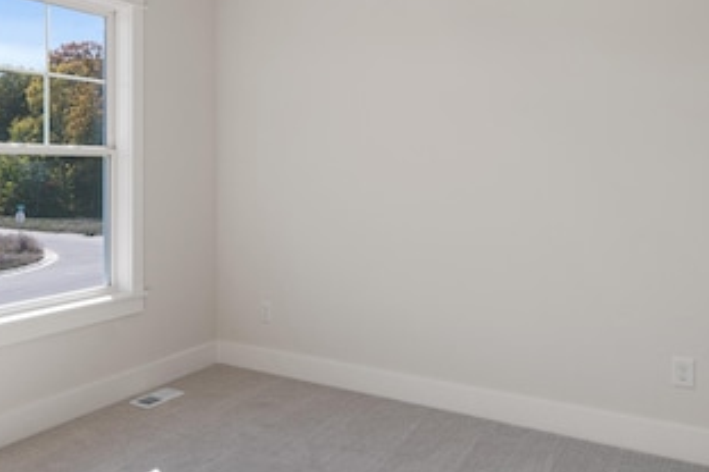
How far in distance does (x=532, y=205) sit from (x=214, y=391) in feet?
6.70

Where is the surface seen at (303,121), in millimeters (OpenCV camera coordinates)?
(-333, -723, 4264)

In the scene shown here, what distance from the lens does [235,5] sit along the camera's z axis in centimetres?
439

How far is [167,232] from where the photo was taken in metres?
4.17

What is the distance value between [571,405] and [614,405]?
0.62 feet

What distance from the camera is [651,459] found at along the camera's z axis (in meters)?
3.50

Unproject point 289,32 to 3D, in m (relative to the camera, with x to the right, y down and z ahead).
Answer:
(-0.42, -1.29, 4.24)

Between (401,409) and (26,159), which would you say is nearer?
(26,159)

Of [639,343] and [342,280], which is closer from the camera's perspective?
[639,343]

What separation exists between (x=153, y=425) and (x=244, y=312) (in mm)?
1224

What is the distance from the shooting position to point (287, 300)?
442 centimetres

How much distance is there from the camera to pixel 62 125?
11.4 ft

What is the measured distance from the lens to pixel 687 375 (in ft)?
11.4

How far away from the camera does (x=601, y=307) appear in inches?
142

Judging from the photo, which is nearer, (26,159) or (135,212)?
(26,159)

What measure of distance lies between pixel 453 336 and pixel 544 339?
1.51 feet

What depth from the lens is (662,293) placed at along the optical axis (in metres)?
3.49

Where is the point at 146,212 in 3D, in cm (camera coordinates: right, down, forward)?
(-125, -14, 398)

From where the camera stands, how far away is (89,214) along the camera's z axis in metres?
3.75

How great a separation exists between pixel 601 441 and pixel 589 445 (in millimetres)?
73

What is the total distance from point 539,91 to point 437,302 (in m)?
1.24
